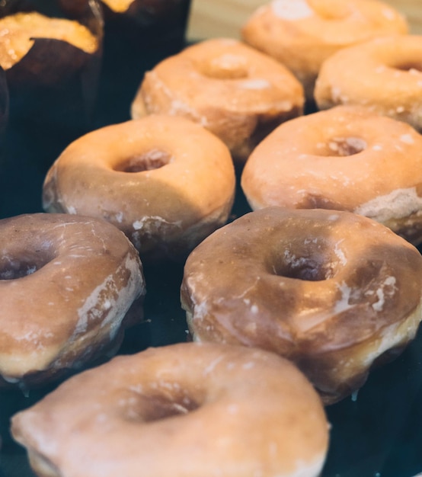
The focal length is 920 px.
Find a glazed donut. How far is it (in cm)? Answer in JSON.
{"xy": [146, 182], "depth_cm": 44.2}
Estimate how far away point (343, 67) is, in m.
0.526
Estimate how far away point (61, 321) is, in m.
0.369
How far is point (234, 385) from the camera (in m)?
0.325
